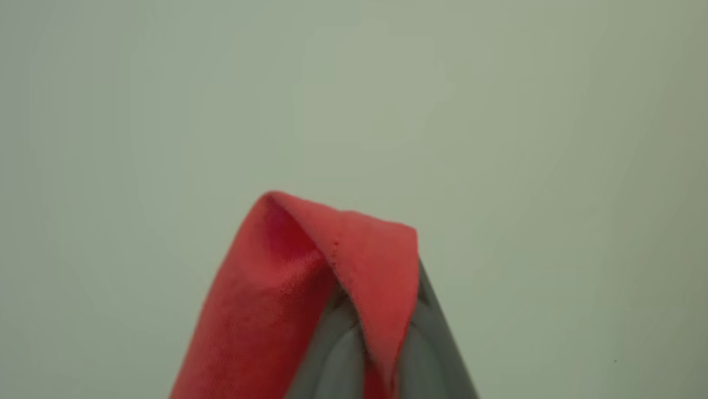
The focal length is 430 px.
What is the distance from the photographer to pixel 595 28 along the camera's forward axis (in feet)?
1.749

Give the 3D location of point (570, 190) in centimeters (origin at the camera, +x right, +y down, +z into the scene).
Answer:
(29.3, -1.2, 57.4)

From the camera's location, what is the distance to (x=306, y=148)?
48.6cm

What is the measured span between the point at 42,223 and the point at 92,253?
5.6 centimetres

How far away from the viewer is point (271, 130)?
0.474m

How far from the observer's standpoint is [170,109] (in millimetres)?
447

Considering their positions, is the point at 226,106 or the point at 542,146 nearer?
the point at 226,106

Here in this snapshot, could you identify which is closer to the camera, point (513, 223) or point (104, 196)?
point (104, 196)

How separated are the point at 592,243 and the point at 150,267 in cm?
58.0

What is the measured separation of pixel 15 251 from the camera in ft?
1.450

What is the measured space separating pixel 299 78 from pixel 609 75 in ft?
1.294

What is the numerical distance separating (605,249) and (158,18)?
63.2cm

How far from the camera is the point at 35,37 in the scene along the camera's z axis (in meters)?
0.410

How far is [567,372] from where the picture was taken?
63.8 cm

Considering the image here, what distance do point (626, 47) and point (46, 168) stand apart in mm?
684

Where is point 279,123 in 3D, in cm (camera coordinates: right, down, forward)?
(-7.9, -8.1, 47.4)

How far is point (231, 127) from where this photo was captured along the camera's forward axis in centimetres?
46.4

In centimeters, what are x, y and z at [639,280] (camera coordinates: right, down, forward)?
(43.3, 12.2, 63.2)

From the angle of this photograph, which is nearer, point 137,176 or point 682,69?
point 137,176

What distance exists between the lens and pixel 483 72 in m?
0.513

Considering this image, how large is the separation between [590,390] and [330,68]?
2.055 ft
